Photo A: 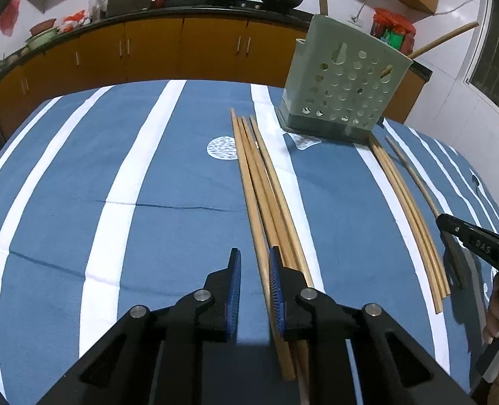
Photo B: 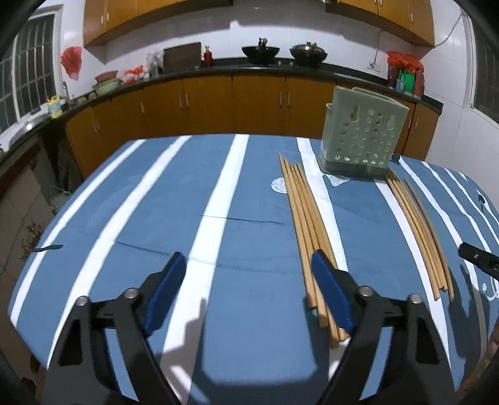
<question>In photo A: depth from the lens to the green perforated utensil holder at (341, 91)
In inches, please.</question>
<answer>Around 7.8 inches</answer>
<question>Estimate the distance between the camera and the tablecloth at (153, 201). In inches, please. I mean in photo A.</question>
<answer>Around 5.9 inches</answer>
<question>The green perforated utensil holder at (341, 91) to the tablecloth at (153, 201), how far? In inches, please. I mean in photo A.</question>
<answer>Around 8.7 inches</answer>
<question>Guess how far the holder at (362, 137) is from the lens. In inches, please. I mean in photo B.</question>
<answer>Around 9.9 inches</answer>
